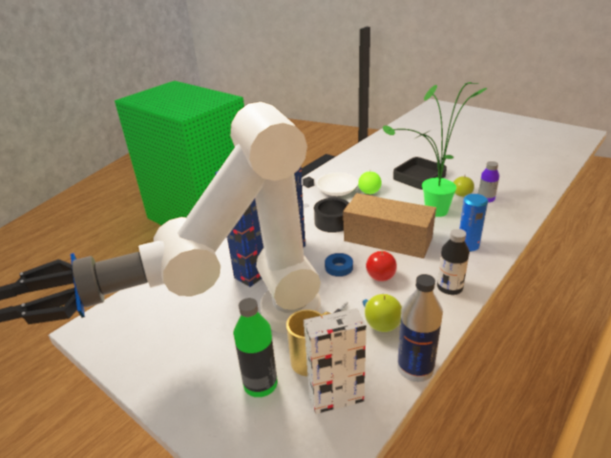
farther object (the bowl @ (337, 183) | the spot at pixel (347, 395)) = bowl @ (337, 183)
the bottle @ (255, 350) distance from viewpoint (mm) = 762
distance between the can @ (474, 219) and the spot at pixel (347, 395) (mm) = 522
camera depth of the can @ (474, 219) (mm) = 1084
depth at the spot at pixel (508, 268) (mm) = 1080
